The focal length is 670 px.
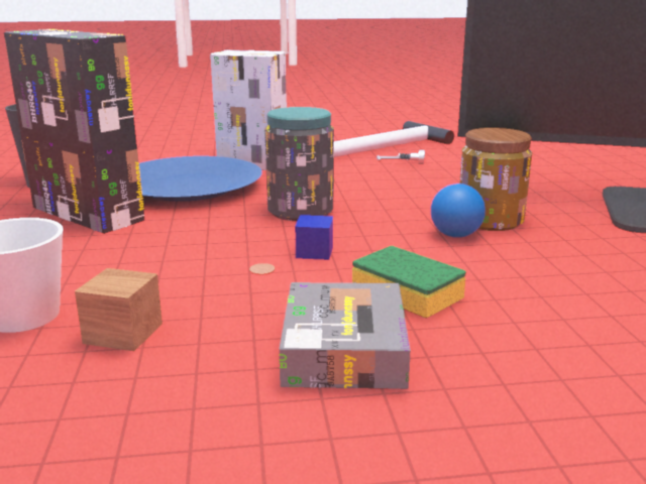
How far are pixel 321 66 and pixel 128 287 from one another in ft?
6.221

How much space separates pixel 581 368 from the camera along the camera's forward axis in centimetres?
51.9

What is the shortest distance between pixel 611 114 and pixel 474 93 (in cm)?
16.8

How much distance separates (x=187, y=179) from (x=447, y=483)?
69.5cm

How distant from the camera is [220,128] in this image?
1.056 m

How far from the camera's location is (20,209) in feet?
2.892

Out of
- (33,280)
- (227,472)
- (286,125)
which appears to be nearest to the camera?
(227,472)

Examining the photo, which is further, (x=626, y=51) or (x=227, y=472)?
(x=626, y=51)

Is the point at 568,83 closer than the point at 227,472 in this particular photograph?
No

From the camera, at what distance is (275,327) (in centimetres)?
58.1

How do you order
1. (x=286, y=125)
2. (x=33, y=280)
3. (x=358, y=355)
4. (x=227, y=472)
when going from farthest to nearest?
(x=286, y=125) → (x=33, y=280) → (x=358, y=355) → (x=227, y=472)

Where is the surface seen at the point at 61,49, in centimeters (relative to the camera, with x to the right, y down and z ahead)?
(-28.9, -21.2, 73.9)

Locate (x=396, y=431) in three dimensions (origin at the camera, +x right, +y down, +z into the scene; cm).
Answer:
(4.9, 12.6, 44.8)

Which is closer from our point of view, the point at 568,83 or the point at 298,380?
the point at 298,380

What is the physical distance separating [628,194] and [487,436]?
0.585 meters

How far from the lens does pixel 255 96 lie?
1.017 meters

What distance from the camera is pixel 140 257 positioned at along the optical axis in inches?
28.64

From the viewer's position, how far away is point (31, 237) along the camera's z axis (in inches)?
24.20

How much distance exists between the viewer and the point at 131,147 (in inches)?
31.38

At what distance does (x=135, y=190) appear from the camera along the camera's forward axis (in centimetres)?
81.6

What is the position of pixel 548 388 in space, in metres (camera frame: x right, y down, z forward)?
(0.166, 0.108, 0.493)

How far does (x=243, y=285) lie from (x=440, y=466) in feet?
0.994

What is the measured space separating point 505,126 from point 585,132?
9.9 centimetres
